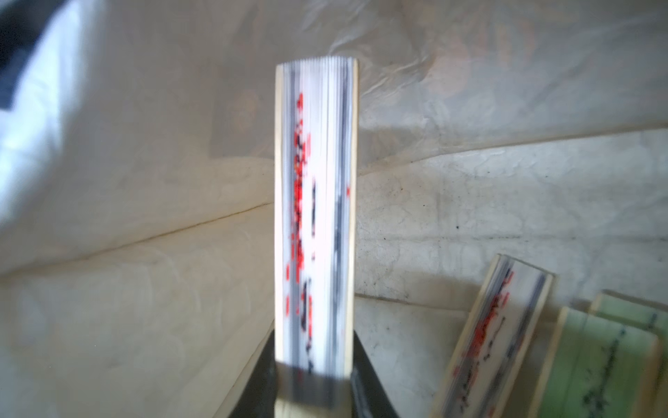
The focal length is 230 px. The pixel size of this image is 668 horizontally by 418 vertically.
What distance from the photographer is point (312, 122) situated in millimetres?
77

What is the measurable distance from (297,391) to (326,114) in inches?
3.22

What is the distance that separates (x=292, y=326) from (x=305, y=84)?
0.073 m

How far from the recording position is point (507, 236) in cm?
17.5

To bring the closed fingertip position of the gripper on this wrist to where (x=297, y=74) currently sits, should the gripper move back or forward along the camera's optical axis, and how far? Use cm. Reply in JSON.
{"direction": "back", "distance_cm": 2.1}

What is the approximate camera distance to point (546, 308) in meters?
0.147

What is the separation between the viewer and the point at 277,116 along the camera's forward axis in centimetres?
7.5

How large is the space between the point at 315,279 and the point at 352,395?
0.032 meters

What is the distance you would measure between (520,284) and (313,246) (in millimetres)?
164

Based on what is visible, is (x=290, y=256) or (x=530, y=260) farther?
(x=530, y=260)

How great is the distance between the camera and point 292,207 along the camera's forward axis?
0.077m

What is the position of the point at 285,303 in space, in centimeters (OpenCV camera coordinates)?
(-1.2, 2.9, 7.7)

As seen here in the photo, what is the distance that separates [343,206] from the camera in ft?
0.250

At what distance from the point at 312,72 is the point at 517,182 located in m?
0.179

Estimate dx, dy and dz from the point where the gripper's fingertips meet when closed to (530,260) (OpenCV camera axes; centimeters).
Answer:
(14.4, -1.7, 6.7)

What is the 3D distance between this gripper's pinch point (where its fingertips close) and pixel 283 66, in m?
0.096

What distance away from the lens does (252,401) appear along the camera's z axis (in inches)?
2.40

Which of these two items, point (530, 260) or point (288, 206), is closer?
point (288, 206)

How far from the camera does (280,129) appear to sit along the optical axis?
0.076 metres

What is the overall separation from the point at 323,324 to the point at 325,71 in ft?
0.248

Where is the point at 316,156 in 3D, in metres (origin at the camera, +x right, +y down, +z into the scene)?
(-0.002, -0.016, 0.078)

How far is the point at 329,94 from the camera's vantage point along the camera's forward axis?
7.7 centimetres

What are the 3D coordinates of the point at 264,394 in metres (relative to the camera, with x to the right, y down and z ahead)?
(-0.015, 0.047, 0.063)
